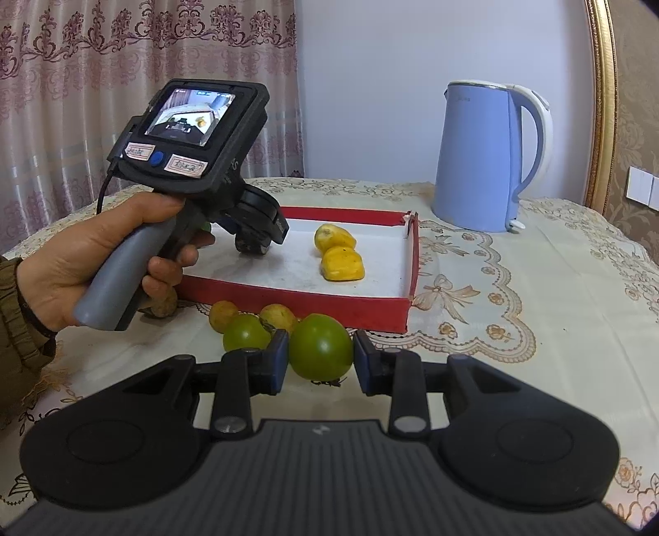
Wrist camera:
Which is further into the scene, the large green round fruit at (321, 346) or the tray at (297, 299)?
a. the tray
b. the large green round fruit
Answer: a. the tray
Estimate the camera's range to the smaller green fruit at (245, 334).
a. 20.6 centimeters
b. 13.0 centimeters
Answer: a. 20.6 centimeters
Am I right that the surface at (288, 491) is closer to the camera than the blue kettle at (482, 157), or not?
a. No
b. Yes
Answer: b. Yes
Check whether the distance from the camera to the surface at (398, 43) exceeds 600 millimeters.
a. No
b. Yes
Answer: b. Yes
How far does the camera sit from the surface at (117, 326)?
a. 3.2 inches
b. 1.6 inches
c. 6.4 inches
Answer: c. 6.4 inches
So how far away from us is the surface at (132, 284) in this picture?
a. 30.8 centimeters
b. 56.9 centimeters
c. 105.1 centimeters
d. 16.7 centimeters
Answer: d. 16.7 centimeters
